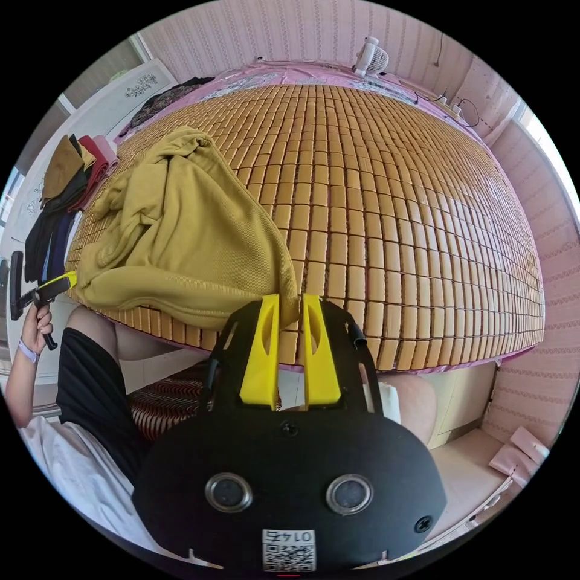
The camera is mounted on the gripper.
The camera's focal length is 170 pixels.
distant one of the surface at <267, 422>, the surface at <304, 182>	The surface at <304, 182>.
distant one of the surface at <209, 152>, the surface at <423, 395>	The surface at <209, 152>.
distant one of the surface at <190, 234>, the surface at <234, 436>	The surface at <190, 234>.
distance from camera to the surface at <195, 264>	17.6 centimetres.
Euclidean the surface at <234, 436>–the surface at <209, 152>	31.4 centimetres.
